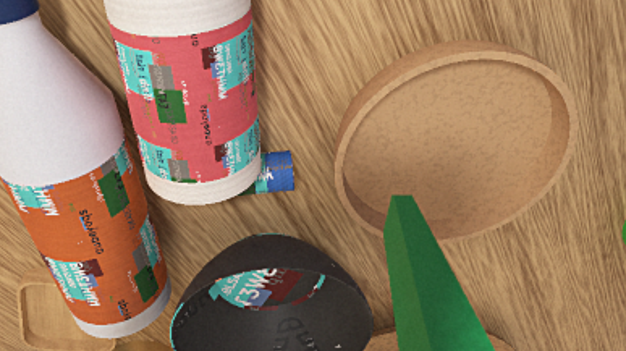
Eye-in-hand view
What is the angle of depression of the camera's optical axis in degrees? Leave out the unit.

50

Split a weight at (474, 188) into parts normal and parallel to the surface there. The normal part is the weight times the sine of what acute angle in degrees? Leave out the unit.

90

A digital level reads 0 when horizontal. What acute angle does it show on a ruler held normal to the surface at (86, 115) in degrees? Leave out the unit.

29

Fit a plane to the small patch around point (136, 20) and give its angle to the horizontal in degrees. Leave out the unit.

26

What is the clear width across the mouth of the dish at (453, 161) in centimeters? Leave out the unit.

14.0

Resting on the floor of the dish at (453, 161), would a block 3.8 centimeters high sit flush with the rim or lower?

no

